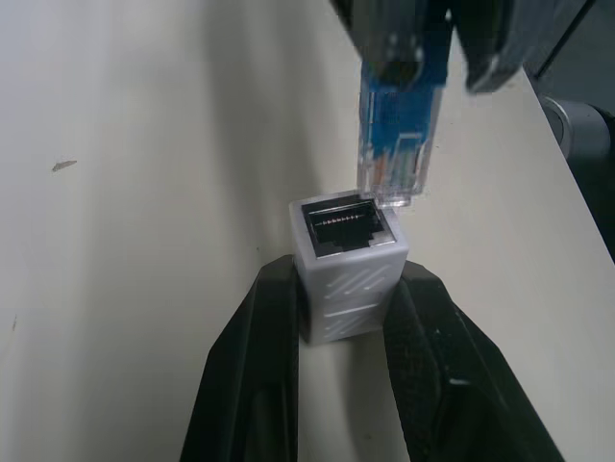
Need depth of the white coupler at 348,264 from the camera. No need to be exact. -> 7 cm, roughly.
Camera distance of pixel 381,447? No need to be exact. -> It's 9 cm away.
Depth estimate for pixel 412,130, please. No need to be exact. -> The camera is 6 cm from pixel 412,130.
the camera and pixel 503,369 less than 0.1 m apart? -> Yes.
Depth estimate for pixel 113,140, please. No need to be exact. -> 13 cm, roughly.
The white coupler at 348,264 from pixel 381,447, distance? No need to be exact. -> It comes to 5 cm.
